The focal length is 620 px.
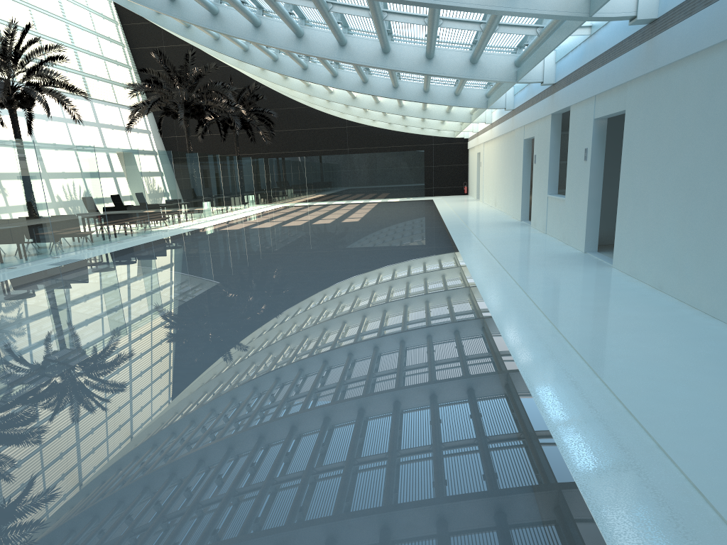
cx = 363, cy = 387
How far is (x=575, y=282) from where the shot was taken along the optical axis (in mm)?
8561

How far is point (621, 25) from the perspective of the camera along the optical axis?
29.5ft

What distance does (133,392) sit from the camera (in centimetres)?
508

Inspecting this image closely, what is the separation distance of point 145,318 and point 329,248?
7.15m

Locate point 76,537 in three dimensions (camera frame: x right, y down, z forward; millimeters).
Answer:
(-1403, 732, 3023)

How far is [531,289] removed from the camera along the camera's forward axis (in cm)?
827

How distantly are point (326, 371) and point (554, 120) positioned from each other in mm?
11372

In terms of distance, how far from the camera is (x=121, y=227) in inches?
727

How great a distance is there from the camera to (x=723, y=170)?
20.1 feet

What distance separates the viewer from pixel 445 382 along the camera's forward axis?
495 centimetres

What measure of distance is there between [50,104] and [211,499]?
2993 cm

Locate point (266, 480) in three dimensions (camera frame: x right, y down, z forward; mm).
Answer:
(-547, 526, 3496)

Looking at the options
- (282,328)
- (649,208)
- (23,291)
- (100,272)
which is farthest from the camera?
(100,272)

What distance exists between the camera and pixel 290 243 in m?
15.8

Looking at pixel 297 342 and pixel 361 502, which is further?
pixel 297 342

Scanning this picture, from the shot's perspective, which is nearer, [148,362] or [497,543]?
[497,543]

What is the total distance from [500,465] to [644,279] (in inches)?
234

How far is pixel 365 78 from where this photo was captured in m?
18.4

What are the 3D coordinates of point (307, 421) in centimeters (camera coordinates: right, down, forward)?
(-39, 24, 430)

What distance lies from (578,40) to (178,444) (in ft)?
36.7

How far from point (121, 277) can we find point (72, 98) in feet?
75.1

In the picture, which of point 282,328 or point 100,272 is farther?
point 100,272

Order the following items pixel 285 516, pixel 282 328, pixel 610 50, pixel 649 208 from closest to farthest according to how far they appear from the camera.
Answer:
1. pixel 285 516
2. pixel 282 328
3. pixel 649 208
4. pixel 610 50
